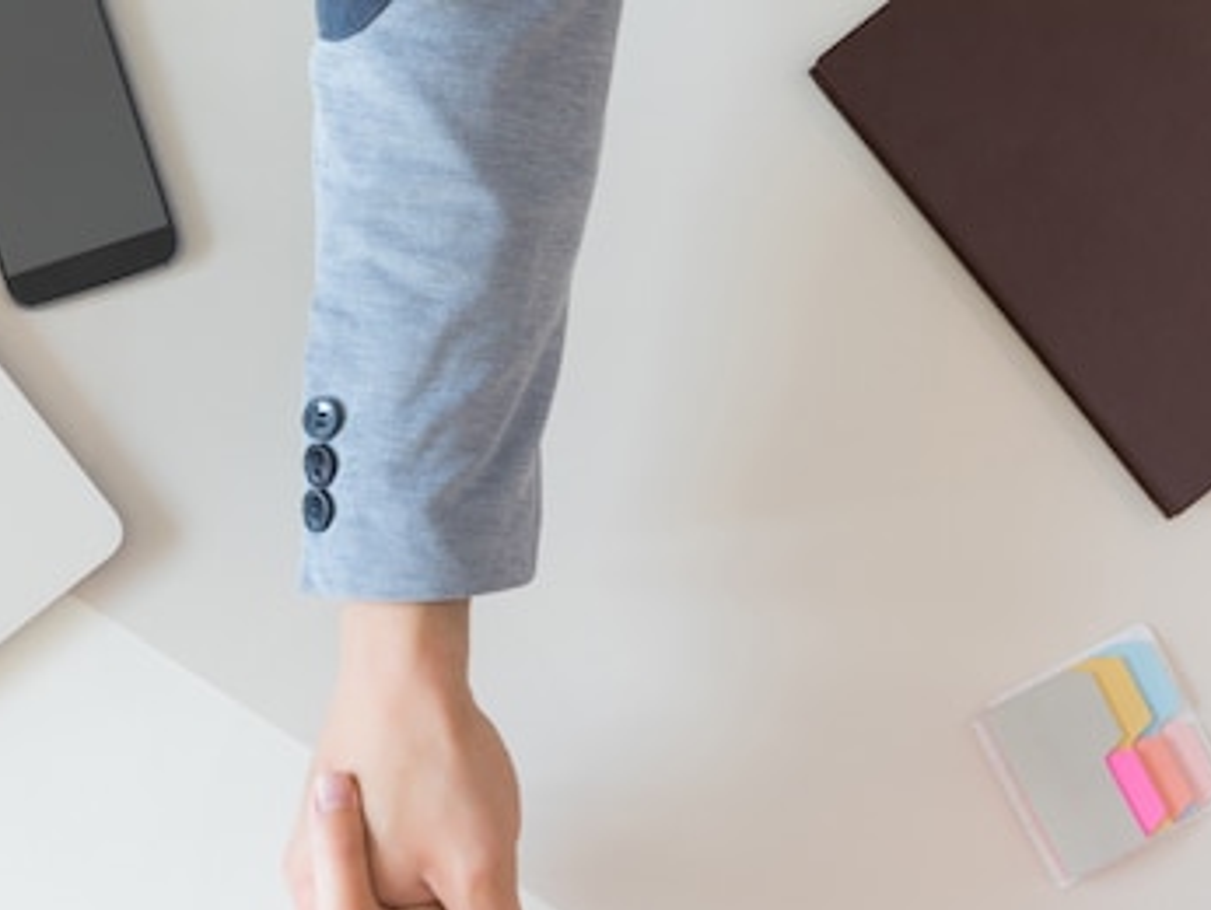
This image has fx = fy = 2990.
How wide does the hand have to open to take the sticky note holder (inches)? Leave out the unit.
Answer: 3.1
